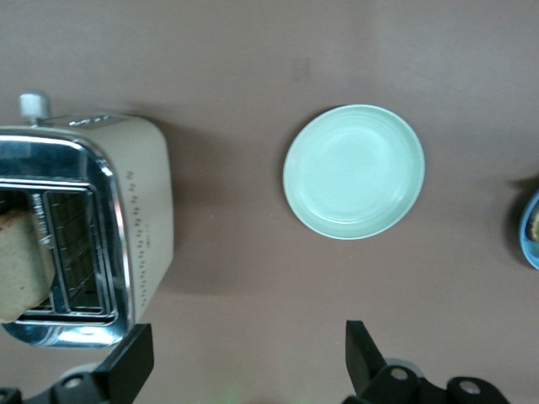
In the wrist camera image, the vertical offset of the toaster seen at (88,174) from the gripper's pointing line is 7.9 cm up.
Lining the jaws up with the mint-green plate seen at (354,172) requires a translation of 13.1 cm to the right and 8.3 cm up.
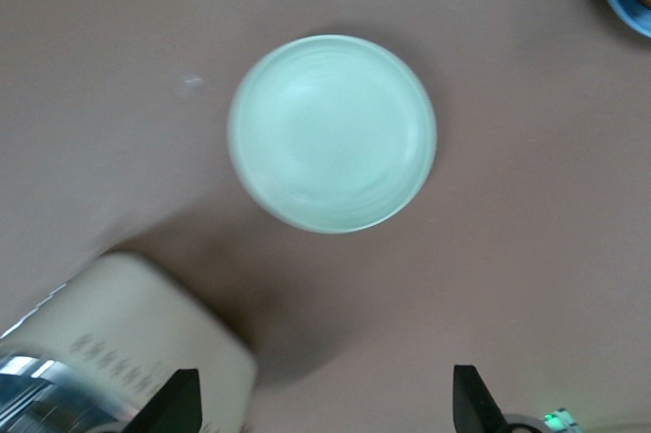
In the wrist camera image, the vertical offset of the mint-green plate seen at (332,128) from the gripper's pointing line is 12.6 cm up.
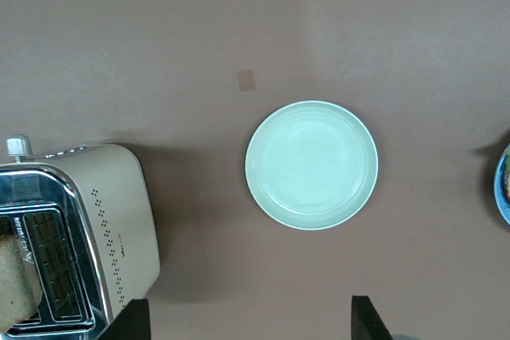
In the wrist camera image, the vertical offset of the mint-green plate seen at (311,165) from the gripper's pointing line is 4.6 cm up.
